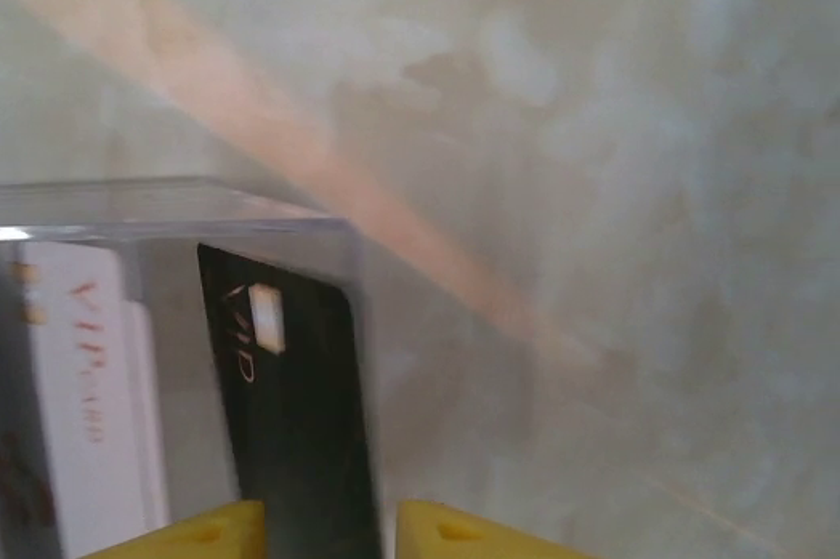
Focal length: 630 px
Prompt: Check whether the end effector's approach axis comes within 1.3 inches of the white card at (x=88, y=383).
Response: No.

